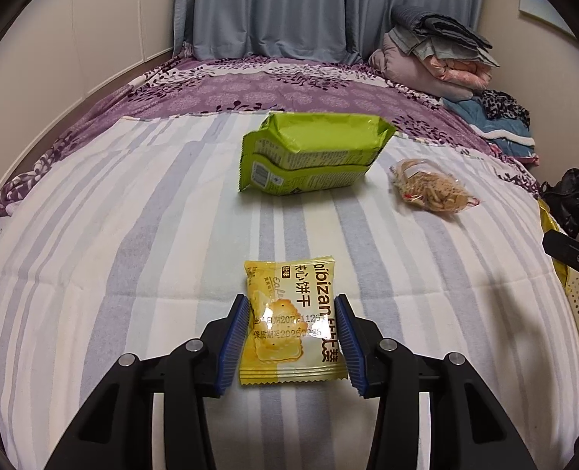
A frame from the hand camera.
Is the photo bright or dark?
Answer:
The photo is fairly bright, with soft, even indoor light.
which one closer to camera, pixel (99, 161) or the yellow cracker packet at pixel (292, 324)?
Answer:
the yellow cracker packet at pixel (292, 324)
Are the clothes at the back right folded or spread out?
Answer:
Folded and stacked
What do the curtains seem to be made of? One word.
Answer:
Fabric
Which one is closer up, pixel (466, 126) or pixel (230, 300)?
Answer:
pixel (230, 300)
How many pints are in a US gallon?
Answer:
Eight pints
